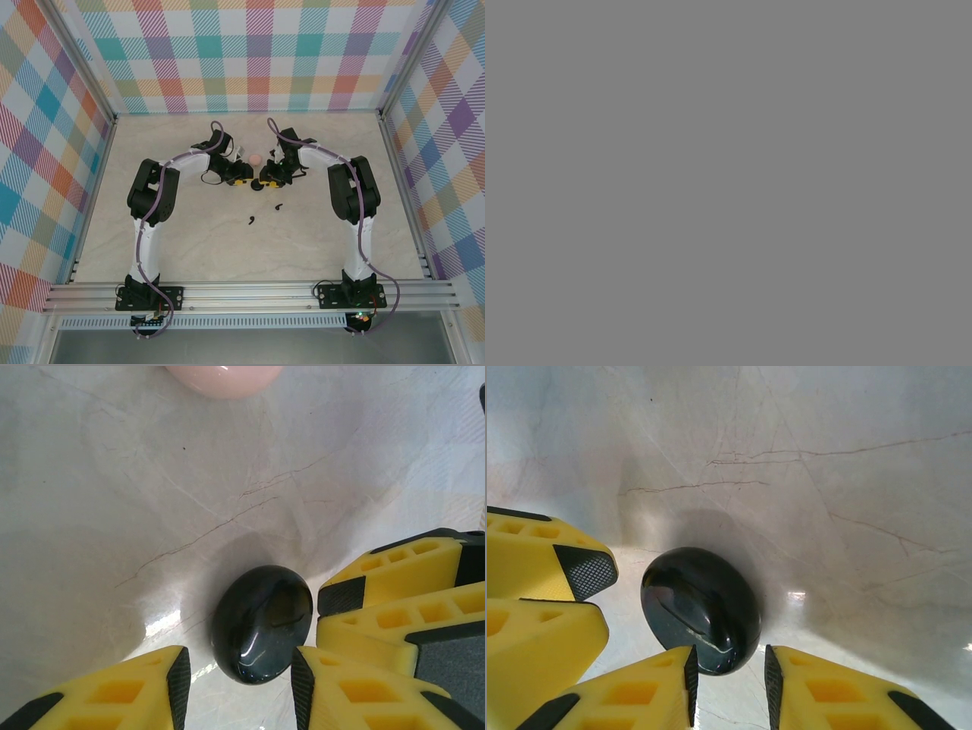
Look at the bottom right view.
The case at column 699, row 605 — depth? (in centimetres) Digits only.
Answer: 9.3
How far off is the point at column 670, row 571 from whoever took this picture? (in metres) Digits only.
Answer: 0.098
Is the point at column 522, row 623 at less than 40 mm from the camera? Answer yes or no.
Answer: no
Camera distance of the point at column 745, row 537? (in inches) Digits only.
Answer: 3.9
